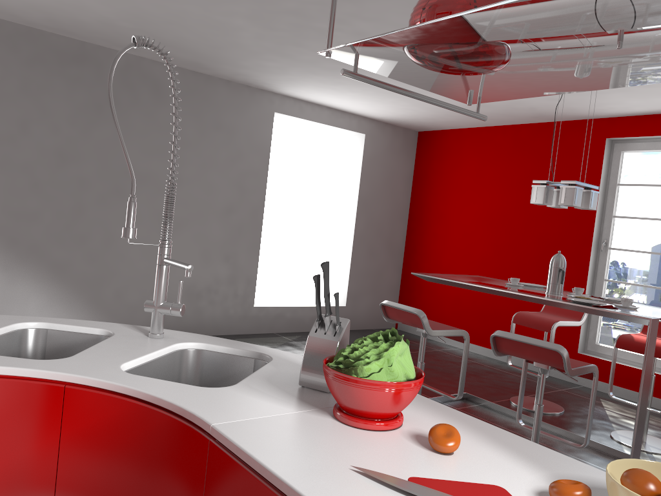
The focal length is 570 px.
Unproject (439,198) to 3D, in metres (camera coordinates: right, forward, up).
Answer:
(1.35, 7.12, 0.61)

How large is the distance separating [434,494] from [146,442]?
0.69 meters

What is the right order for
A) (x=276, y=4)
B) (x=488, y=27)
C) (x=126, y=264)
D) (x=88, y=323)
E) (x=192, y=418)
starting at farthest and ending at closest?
(x=126, y=264) → (x=276, y=4) → (x=88, y=323) → (x=192, y=418) → (x=488, y=27)

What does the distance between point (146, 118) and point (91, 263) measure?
141 centimetres

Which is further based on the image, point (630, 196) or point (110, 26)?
point (630, 196)

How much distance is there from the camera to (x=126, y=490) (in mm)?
1321

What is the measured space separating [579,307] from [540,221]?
9.67ft

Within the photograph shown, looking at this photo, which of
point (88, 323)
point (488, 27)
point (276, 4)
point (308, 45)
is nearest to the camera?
point (488, 27)

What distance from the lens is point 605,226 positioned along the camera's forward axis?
5580 mm

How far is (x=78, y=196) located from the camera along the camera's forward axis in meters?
4.98

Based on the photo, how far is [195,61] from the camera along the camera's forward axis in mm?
5124

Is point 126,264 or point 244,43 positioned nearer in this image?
point 244,43

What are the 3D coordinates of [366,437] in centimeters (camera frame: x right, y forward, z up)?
(7, 117, -39)

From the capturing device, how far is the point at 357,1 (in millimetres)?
3340

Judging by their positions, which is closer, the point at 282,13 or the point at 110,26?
the point at 282,13

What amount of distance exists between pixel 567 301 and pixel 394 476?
2.68 meters

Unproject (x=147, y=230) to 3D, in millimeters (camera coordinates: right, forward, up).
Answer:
(-1724, 5393, 161)

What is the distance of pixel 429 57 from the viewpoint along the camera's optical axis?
103 cm

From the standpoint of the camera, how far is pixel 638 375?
16.9 ft

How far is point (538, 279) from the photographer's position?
5.99 m

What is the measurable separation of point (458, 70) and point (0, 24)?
4649mm

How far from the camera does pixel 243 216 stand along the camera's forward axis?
601 centimetres

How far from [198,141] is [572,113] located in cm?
363
